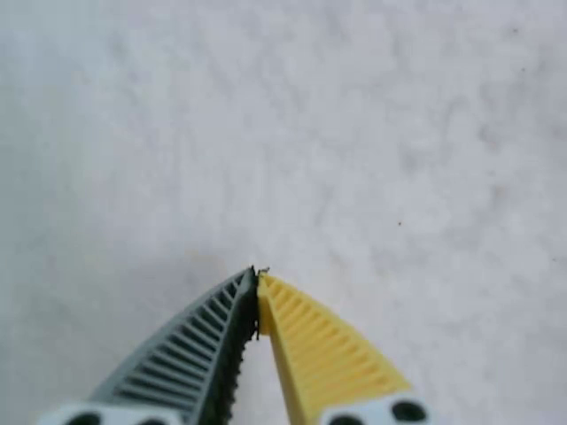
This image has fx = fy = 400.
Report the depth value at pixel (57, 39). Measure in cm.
15.7 centimeters
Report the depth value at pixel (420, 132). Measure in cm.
15.1 centimeters
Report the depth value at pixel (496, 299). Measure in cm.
14.0 centimeters
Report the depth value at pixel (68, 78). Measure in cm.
15.4 centimeters
